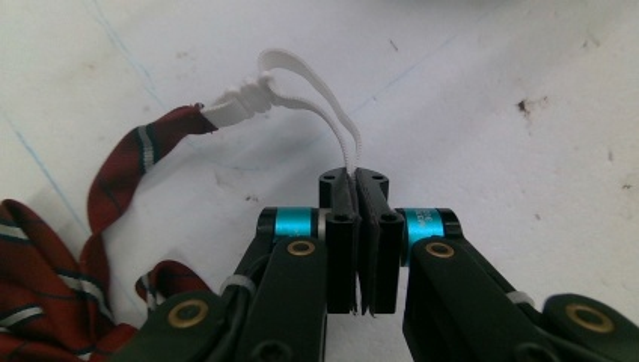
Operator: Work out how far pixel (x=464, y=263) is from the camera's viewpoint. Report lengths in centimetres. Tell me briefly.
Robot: In camera coordinates, pixel (x=464, y=263) has a depth of 6.6 cm.
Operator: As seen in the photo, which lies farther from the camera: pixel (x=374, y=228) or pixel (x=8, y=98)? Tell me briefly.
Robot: Depth comparison of pixel (x=374, y=228) and pixel (x=8, y=98): the farther is pixel (x=8, y=98).
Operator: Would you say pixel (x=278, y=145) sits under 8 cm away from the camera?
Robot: no
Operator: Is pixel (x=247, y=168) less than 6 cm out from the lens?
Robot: no
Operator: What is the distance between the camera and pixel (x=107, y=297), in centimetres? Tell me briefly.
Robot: Along the camera's viewing axis, pixel (x=107, y=297) is 12.7 cm out.
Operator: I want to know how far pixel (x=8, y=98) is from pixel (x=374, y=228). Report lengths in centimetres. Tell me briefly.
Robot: A straight line from pixel (x=8, y=98) to pixel (x=374, y=228) would be 15.9 cm long.
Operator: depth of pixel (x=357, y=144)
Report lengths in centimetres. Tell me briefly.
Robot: From where the picture was taken, pixel (x=357, y=144) is about 13.0 cm away.
